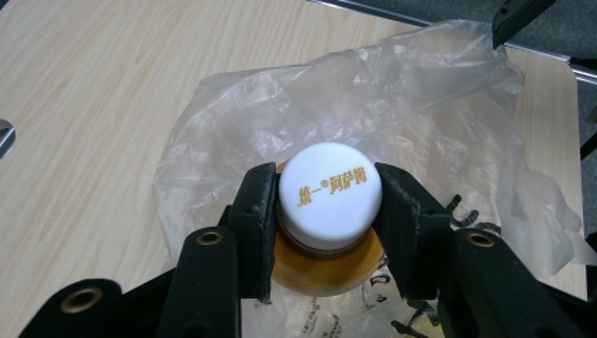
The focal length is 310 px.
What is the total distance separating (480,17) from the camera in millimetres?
1148

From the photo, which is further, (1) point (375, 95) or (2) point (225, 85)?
(1) point (375, 95)

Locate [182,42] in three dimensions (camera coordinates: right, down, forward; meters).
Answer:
(-0.120, -0.130, 0.314)

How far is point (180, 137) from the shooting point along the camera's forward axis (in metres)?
0.217

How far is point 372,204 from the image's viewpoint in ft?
0.294

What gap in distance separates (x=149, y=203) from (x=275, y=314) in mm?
135

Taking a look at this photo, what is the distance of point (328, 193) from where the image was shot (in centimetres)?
9.0

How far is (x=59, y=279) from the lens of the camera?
231 mm

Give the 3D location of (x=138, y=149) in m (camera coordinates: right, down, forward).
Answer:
(-0.142, -0.017, 0.270)

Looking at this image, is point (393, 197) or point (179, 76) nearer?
point (393, 197)

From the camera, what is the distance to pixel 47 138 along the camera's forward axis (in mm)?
273

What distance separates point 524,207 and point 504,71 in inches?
5.31

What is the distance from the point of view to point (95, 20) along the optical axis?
32.4 centimetres

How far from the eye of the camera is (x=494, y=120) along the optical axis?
26.1cm

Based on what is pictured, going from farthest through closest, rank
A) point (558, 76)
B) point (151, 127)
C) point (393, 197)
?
point (558, 76)
point (151, 127)
point (393, 197)

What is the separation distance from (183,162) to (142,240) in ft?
0.259

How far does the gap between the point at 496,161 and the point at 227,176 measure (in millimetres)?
225

